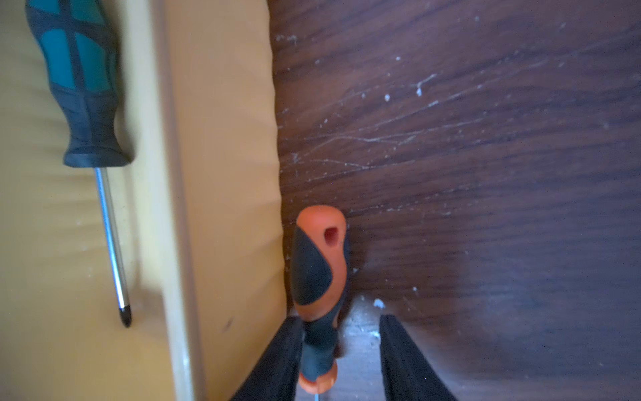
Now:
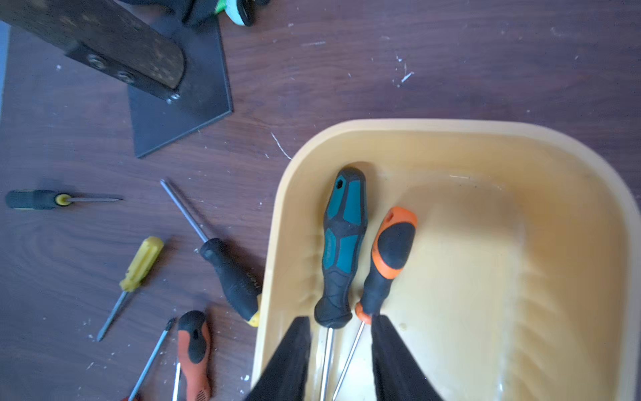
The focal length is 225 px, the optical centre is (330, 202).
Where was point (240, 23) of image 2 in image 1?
out of view
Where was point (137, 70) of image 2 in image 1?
out of view
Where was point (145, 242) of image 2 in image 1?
out of view
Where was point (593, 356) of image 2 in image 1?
out of view
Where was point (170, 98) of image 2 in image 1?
out of view
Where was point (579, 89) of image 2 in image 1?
out of view
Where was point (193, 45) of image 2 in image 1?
out of view
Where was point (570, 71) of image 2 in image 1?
out of view
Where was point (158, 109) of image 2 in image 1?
out of view
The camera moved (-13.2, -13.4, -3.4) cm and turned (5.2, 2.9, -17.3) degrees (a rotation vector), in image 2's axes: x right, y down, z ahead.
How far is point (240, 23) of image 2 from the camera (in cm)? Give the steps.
Match in image 1: out of view, so can't triangulate
Depth ≈ 22.9 cm
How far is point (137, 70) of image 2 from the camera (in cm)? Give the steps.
Match in image 1: out of view, so can't triangulate
Depth ≈ 21.5 cm
